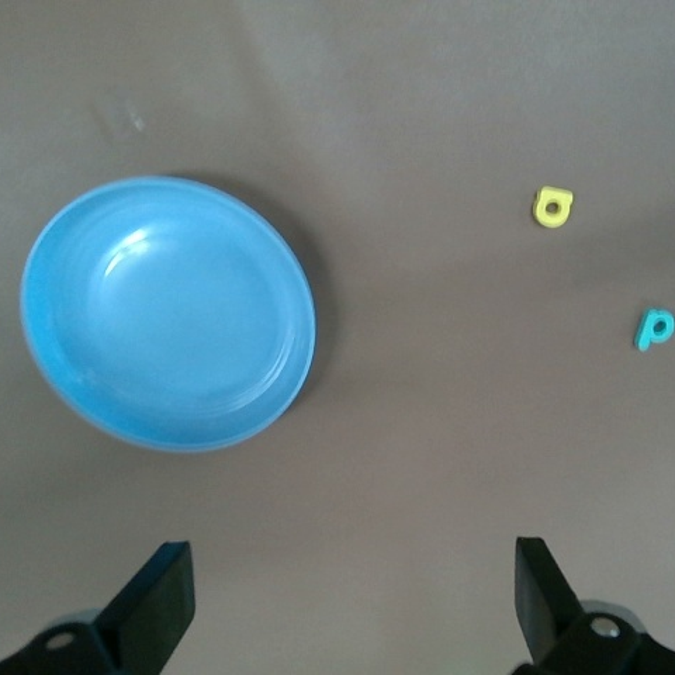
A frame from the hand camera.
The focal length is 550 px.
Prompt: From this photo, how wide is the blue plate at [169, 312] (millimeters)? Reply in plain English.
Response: Edge to edge, the blue plate at [169, 312] spans 195 millimeters.

